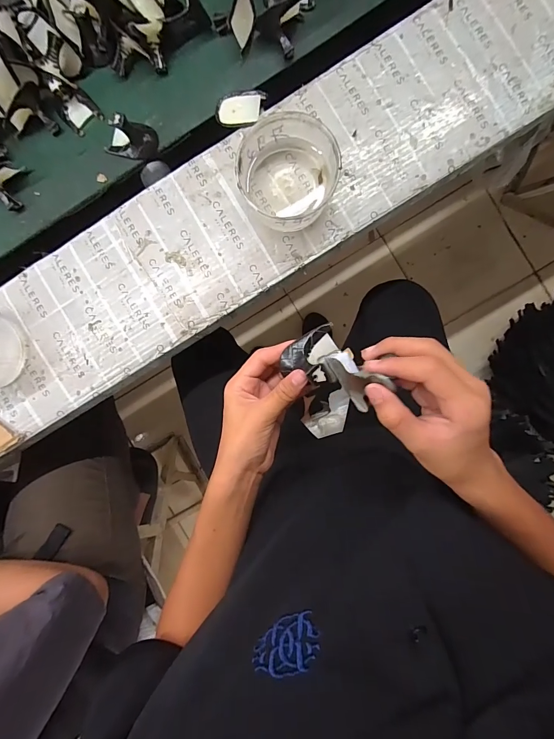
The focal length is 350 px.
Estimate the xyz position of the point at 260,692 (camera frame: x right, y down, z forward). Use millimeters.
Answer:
(-9, 178, 192)

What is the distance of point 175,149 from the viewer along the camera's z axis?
48.5 cm

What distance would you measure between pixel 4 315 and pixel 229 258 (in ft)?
1.049

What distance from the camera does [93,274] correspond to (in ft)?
1.549

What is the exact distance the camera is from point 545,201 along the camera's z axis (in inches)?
50.14

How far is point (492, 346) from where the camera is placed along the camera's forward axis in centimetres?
120.5

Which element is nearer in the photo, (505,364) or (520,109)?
(520,109)

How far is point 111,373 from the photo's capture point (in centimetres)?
47.4

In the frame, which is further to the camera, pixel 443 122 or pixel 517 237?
pixel 517 237

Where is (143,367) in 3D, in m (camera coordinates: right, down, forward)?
(-0.184, -0.002, 0.478)

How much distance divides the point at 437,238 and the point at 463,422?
4.089 ft

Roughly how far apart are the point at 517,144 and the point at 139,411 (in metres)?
1.384

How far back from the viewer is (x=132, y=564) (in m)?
0.650

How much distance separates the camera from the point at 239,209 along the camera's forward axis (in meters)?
0.457

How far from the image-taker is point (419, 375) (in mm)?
251

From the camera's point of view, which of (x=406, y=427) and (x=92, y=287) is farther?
(x=92, y=287)

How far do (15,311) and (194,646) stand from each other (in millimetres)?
468

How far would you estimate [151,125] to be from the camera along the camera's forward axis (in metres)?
0.479

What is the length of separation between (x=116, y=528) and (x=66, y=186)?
564mm

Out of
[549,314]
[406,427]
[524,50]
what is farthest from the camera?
[549,314]

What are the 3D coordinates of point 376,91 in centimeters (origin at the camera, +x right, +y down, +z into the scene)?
(12.8, -35.7, 44.7)

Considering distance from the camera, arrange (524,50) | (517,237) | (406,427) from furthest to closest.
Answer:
(517,237), (524,50), (406,427)

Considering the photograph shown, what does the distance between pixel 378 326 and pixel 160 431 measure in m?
1.001
